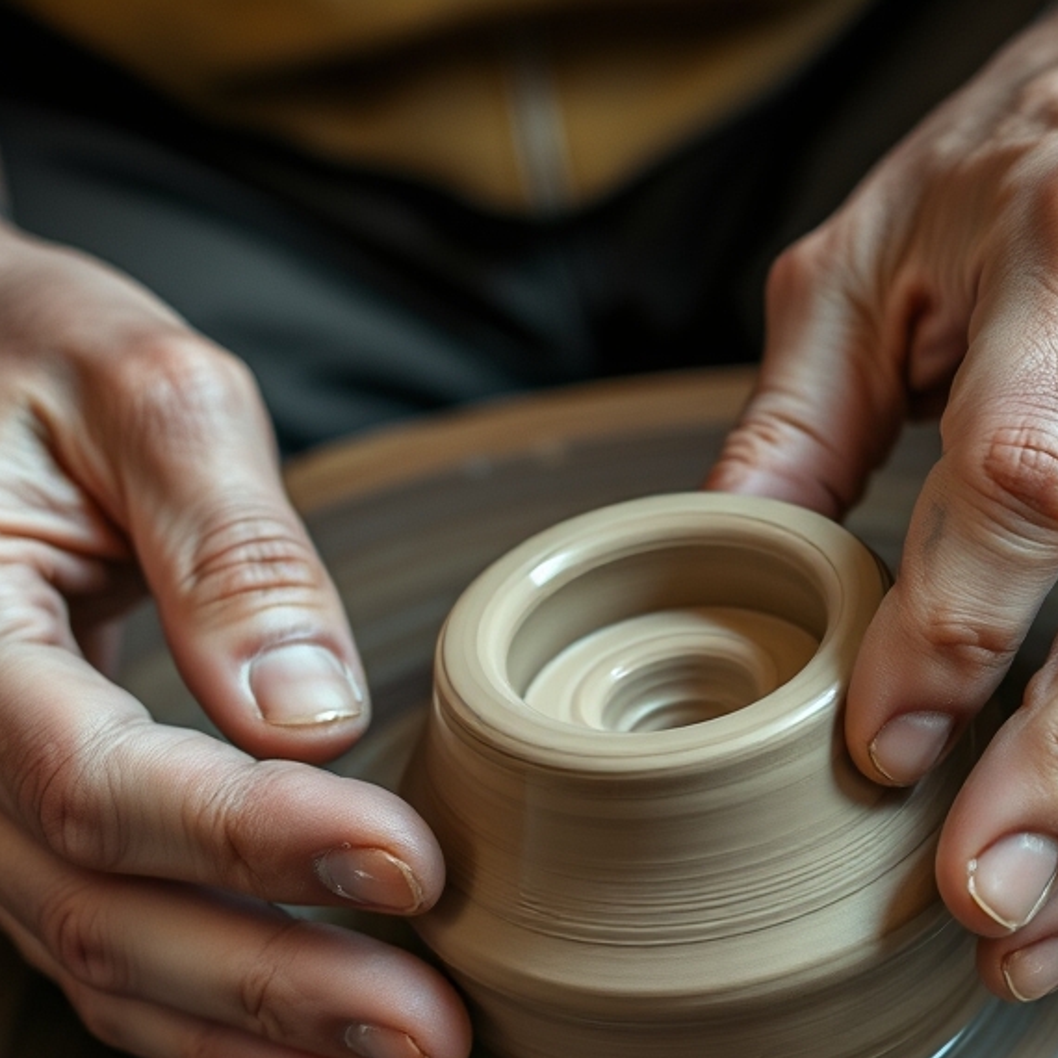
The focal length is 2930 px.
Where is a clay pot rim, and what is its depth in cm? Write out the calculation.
Position in the image: (606, 548)
Opposite edges: (437, 682), (880, 583)
Apparent size = sqrt((880 - 437)^2 + (682 - 583)^2) = 454 px
Physical size: about 7.3 cm
Distance = focal length * physical size / apparent size = 2930 * 7.3 / 454 = 47.1 cm
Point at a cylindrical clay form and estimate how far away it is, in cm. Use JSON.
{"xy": [682, 825], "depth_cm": 44.5}
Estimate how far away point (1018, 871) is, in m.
0.437
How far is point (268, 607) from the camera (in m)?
0.480
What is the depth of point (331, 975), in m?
0.456
